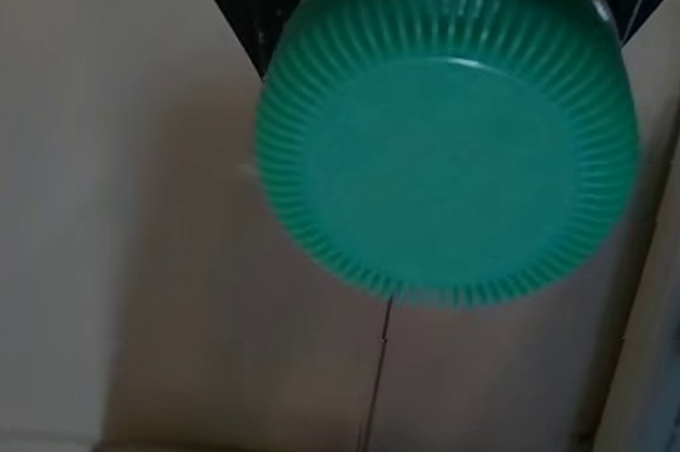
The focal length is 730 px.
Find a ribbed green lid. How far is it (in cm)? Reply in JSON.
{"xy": [447, 128], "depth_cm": 6.2}
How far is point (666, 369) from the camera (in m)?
0.704
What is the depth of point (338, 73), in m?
0.062
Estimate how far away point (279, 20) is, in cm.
7.5
